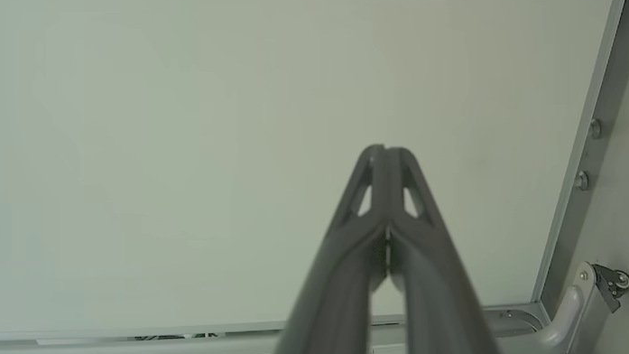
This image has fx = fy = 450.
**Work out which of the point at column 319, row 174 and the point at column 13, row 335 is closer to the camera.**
The point at column 319, row 174

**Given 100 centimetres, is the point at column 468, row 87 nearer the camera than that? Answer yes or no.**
Yes

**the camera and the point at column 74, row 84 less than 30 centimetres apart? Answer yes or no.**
No

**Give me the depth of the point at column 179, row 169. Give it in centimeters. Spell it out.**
Seventy-four centimetres

